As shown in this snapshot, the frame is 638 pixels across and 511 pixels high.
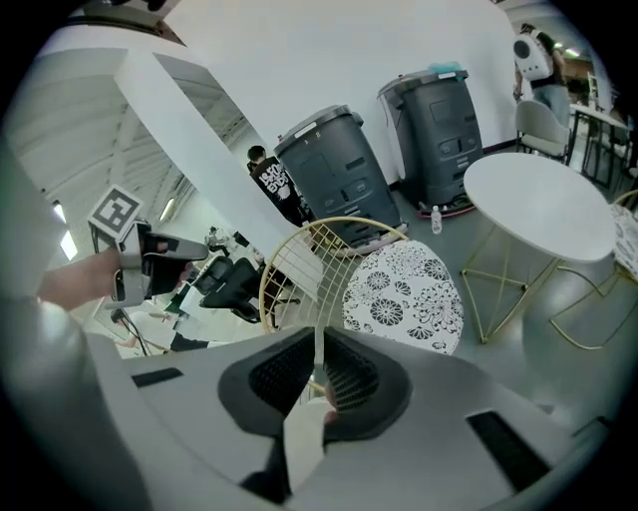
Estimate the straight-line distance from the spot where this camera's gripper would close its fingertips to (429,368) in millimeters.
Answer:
80

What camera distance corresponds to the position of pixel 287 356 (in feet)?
0.240

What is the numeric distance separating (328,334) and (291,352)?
3.1 centimetres

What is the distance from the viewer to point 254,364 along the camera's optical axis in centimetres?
5.3

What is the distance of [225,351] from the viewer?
59 millimetres

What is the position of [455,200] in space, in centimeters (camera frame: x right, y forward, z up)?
(94.1, 79.9, 39.2)

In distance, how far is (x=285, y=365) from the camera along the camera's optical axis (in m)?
0.072

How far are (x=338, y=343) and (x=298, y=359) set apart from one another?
0.027m

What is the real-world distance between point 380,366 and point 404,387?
0.016 m

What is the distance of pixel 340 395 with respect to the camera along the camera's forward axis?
0.084 metres

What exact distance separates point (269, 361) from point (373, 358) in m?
0.050

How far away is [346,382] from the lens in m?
0.079

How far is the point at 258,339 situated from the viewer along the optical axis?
8.0cm

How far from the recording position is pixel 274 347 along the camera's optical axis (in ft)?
0.231

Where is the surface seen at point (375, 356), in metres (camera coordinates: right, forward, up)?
(0.028, 0.064, -0.049)

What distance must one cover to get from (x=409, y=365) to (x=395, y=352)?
0.039 ft

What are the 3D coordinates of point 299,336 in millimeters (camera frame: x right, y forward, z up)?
(-12, 90, -51)

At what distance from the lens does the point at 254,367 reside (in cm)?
5.1
